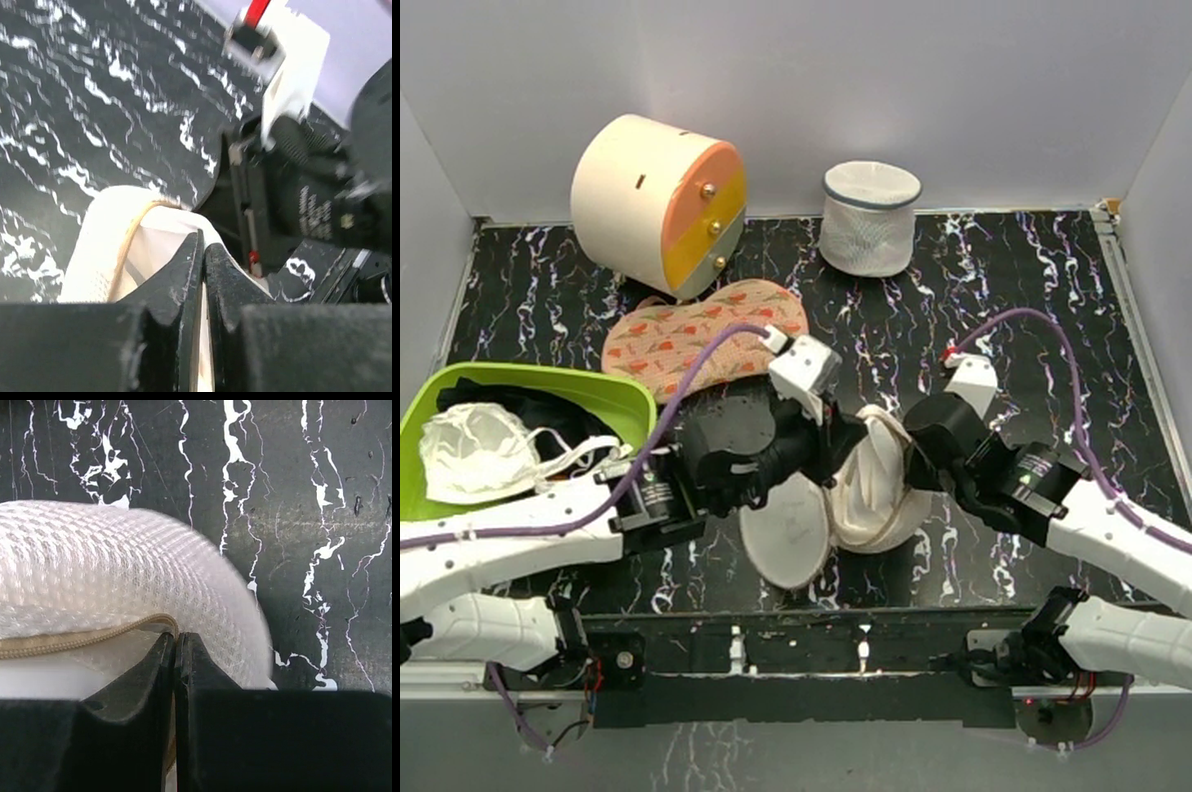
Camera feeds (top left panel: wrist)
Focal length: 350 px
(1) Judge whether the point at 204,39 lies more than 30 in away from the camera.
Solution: No
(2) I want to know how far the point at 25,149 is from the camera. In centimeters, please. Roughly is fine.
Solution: Looks like 43 cm.
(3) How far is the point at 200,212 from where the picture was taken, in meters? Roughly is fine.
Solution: Approximately 0.26 m.
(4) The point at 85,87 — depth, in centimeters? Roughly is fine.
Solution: 50 cm, roughly.
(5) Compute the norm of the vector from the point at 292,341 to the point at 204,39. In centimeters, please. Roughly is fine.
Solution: Close to 64 cm.
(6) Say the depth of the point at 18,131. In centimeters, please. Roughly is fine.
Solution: The depth is 44 cm.
